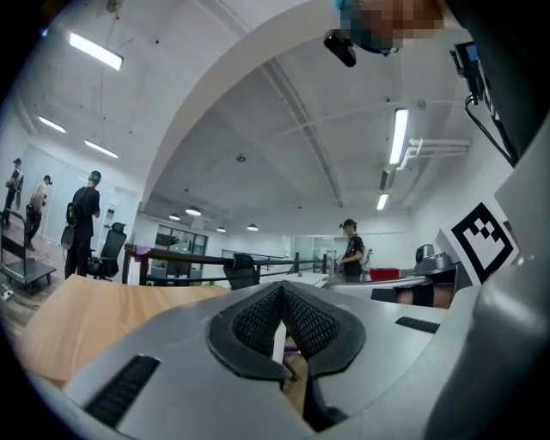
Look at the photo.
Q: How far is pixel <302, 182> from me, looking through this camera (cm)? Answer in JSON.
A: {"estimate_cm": 409.0}
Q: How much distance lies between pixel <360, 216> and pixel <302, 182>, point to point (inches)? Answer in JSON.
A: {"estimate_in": 119.8}
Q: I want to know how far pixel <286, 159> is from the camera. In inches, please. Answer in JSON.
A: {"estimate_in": 124.9}
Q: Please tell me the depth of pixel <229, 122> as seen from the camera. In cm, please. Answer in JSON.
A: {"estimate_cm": 220.9}
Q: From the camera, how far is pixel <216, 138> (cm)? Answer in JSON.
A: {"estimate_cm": 258.5}
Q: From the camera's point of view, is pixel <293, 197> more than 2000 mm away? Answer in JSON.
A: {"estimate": true}
